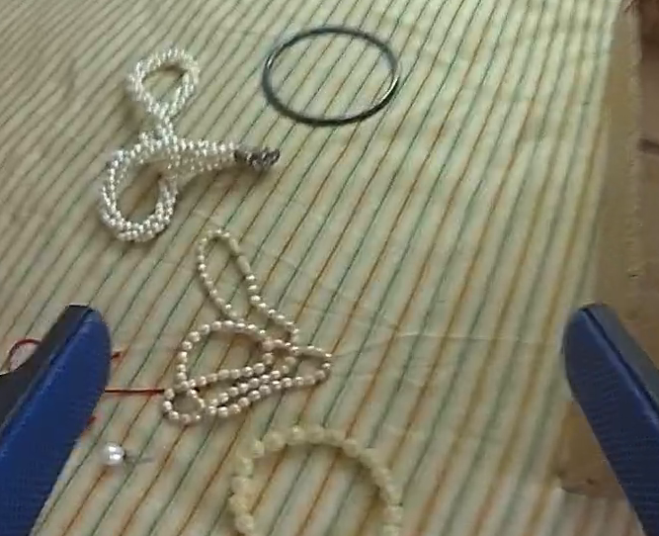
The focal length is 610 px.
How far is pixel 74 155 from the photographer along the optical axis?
28.3 cm

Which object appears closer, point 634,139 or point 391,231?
point 634,139

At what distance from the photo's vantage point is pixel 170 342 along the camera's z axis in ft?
0.780

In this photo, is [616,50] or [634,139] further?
[616,50]

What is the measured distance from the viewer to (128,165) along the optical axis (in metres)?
0.261

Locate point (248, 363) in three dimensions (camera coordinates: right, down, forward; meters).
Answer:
(-0.031, 0.038, 0.234)

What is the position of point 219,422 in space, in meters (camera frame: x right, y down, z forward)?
(-0.041, 0.060, 0.224)

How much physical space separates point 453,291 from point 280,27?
179 mm

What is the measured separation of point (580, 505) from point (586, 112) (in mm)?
186

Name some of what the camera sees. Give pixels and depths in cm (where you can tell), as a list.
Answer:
- thick pearl necklace [158,162]
- thin pearl strand [242,345]
- red cord pendant [139,393]
- black ring bangle [331,80]
- loose pearl [114,456]: 21.4 cm
- cream bead bracelet [316,503]

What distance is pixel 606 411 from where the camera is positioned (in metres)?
0.091

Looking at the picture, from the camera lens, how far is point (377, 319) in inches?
9.35

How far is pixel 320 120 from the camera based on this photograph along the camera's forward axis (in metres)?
0.282

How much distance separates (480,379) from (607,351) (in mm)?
136

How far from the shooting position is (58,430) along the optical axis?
3.44 inches

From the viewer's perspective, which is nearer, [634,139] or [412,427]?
[634,139]

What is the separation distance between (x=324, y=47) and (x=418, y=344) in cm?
16.9

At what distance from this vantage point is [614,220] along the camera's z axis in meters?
0.210
